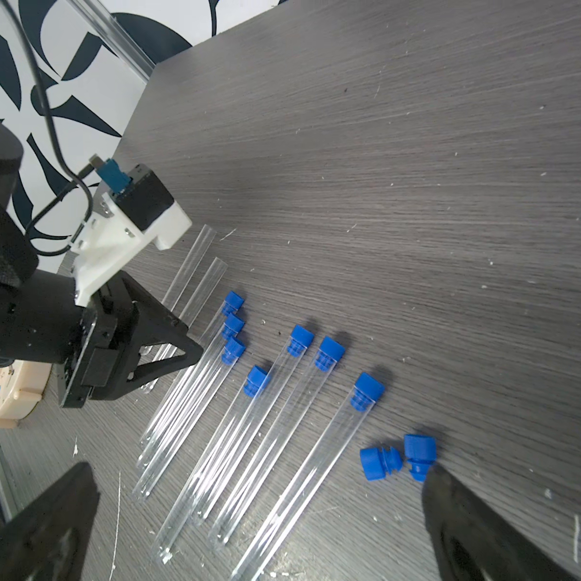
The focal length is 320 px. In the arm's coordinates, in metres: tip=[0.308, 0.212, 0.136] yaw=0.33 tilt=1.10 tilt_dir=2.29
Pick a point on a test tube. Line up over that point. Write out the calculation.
Test tube: at (261, 465)
Going straight down, the gripper lands at: (402, 483)
Error right in the picture ~ -0.101 m
Error up in the picture ~ 0.011 m
Picture right, in the arm's axes = (cos(yaw), sin(yaw)) = (cos(0.33), sin(0.33)) = (0.946, 0.324)
Picture up, in the arm's axes = (-sin(yaw), cos(yaw)) = (-0.324, 0.946)
Move = error right * picture right + error up * picture up = -0.101 * (0.946, 0.324) + 0.011 * (-0.324, 0.946) = (-0.099, -0.022) m
Goal = tip + move = (0.308, 0.212) + (-0.099, -0.022) = (0.209, 0.190) m
Length of the move = sqrt((-0.099)**2 + (-0.022)**2) = 0.101 m
Lined up to begin with (within 0.02 m)? 0.101 >= 0.02, so no
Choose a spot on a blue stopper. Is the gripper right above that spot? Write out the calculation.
Blue stopper: at (380, 461)
Going straight down, the gripper lands at: (402, 483)
Error right in the picture ~ -0.006 m
Error up in the picture ~ 0.010 m
Picture right, in the arm's axes = (cos(yaw), sin(yaw)) = (cos(0.33), sin(0.33)) = (0.946, 0.324)
Picture up, in the arm's axes = (-sin(yaw), cos(yaw)) = (-0.324, 0.946)
Move = error right * picture right + error up * picture up = -0.006 * (0.946, 0.324) + 0.010 * (-0.324, 0.946) = (-0.009, 0.008) m
Goal = tip + move = (0.308, 0.212) + (-0.009, 0.008) = (0.299, 0.220) m
Length of the move = sqrt((-0.009)**2 + 0.008**2) = 0.012 m
Lined up (within 0.02 m)? 0.012 < 0.02, so yes
